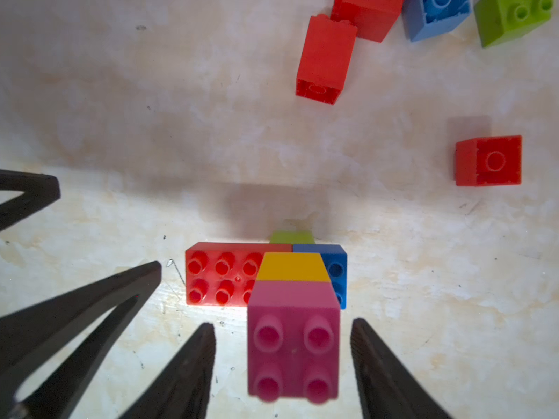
Taking min over x of the image's centre point and the loose lime brick seen at (x=511, y=17), which would be picked, the centre or the object?

the centre

Mirror the photo across its vertical centre line. From the long red brick seen at (x=220, y=276), which way is the tall red brick seen at (x=326, y=58) now, left or right?

left

Someone sees this photo directly on a screen. Which half, right or left, should they look at to find the loose blue brick seen at (x=435, y=15)?

right

With x counting up from the image's left edge, would assigning the loose lime brick seen at (x=511, y=17)'s x to the pink brick seen at (x=293, y=348) by mistake give an x that is too large or too small?

too large

If you slide a sheet of paper down over the printed photo from its top edge, which of the yellow brick seen at (x=291, y=267) or the loose blue brick seen at (x=435, y=15) gets hidden first?

the loose blue brick

Gripper's trailing side when heading for the loose blue brick seen at (x=435, y=15), camera view: right or left?

left

